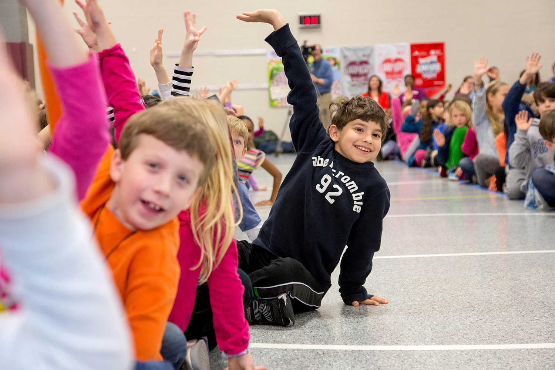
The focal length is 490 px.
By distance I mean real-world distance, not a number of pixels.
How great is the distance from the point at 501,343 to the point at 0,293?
115 centimetres

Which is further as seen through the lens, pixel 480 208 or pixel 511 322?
pixel 480 208

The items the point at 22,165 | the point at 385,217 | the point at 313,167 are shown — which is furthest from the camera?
the point at 385,217

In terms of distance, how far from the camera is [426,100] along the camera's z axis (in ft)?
21.2

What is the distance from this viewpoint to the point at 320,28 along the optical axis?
8195 mm

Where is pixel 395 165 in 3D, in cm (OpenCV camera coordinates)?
(156, -26, 645)

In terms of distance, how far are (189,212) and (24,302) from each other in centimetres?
66

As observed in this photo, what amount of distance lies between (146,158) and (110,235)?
0.16 m

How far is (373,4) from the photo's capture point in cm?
816

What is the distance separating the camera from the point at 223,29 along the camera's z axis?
8172 millimetres

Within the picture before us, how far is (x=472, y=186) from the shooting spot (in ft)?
14.1

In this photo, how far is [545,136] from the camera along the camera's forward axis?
9.58 ft

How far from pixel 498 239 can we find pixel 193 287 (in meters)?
1.82

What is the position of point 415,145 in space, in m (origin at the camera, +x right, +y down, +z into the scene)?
(1.72, -0.49, 6.09)

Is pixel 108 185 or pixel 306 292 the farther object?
pixel 306 292

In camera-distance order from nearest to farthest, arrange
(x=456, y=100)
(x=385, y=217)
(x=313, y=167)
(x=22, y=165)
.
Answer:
1. (x=22, y=165)
2. (x=313, y=167)
3. (x=385, y=217)
4. (x=456, y=100)

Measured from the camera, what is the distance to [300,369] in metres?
1.15

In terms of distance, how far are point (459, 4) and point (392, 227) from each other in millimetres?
6697

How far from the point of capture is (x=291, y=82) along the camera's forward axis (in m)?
1.63

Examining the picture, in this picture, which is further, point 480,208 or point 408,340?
point 480,208

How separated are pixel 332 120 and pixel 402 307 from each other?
68 centimetres

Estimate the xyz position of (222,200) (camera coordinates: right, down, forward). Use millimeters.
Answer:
(-104, 30, 920)

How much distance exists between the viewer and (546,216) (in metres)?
2.83
